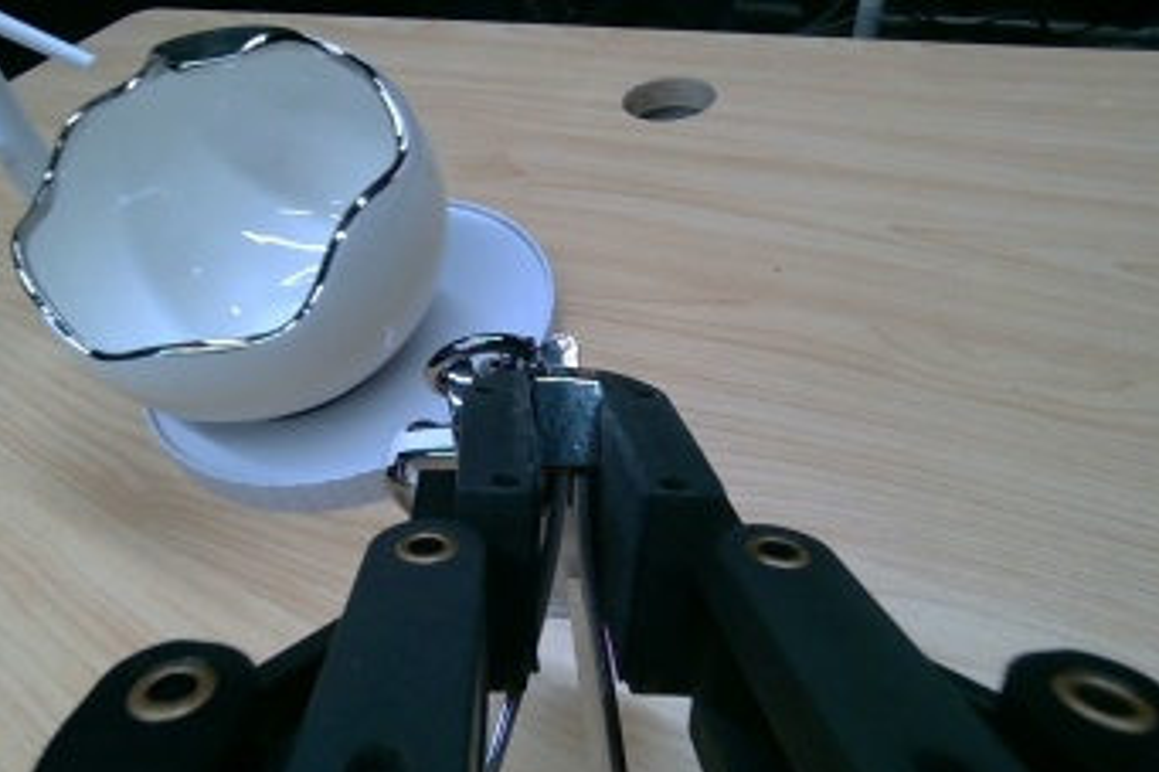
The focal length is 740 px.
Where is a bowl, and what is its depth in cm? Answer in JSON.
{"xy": [232, 229], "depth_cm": 29.6}
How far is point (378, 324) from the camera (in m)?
0.226
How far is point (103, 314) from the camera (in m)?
0.243
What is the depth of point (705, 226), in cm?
31.9
